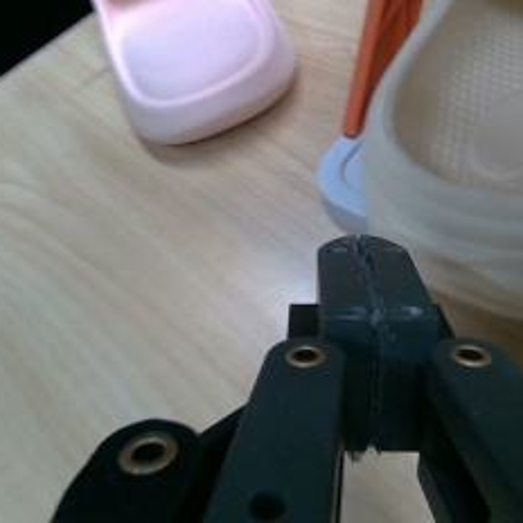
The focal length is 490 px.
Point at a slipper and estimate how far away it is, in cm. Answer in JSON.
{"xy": [199, 43], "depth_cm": 23.6}
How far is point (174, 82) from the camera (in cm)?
22.5
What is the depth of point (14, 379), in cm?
18.7
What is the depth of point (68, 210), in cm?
23.4
